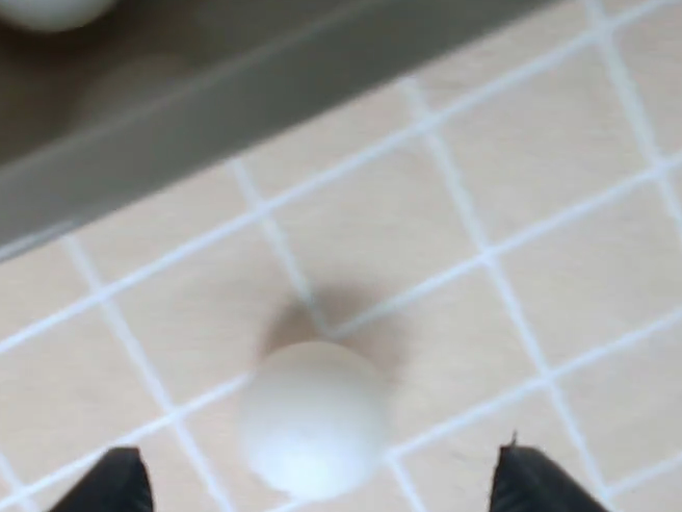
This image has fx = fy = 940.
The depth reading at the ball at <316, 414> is 8.6 inches.
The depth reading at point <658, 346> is 10.1 inches.
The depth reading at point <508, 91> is 9.4 inches.
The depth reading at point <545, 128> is 9.5 inches.
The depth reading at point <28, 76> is 8.5 inches.
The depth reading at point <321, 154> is 9.4 inches.
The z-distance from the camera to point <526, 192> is 9.7 inches.
